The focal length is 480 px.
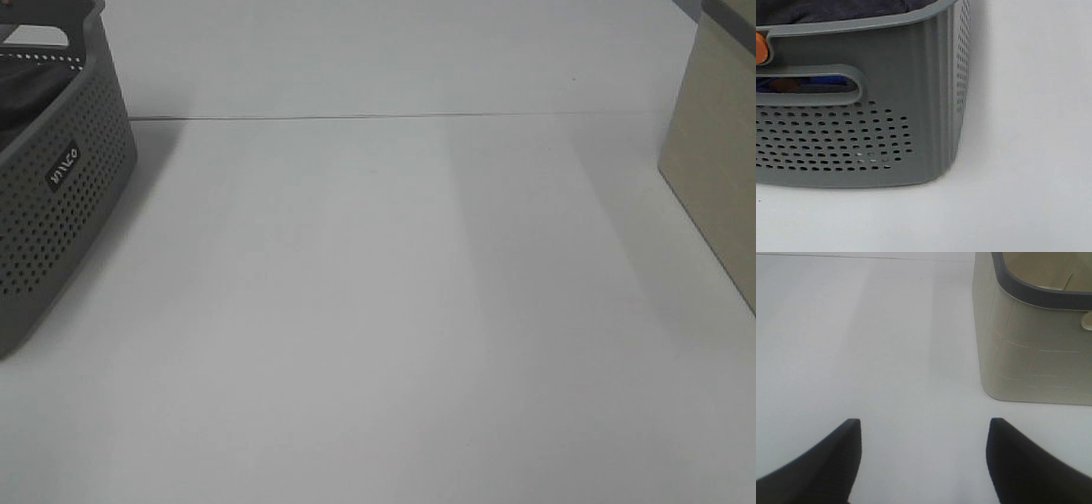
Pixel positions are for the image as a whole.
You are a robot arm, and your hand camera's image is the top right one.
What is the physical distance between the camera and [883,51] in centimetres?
30.3

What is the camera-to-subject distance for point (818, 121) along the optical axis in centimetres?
35.7

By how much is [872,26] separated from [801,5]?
239mm

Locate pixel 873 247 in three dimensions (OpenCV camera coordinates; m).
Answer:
(-0.041, 0.100, 0.396)

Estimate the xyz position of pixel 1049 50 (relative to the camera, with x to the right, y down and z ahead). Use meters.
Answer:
(0.140, -0.084, 0.540)

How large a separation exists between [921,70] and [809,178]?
16.3 cm

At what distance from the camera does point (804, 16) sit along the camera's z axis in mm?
487

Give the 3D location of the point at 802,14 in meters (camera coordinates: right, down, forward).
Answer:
(-0.123, -0.113, 0.488)

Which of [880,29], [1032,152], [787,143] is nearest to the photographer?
[880,29]

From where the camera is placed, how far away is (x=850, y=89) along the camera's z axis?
1.222ft

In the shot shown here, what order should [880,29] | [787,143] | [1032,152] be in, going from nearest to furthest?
[880,29] < [787,143] < [1032,152]

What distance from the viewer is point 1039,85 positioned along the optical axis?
50.4 centimetres

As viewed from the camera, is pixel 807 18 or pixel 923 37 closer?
pixel 923 37

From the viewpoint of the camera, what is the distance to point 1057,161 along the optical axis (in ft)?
1.434

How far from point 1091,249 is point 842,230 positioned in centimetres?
20.2

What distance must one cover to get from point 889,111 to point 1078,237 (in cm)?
18.2

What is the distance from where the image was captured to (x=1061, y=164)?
435mm

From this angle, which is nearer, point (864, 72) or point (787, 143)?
point (864, 72)

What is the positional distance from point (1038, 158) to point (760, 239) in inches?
9.99

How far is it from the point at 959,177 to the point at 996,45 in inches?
7.41

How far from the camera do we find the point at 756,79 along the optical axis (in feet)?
1.603

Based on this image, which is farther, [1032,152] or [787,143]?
[1032,152]

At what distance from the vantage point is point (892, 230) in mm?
406
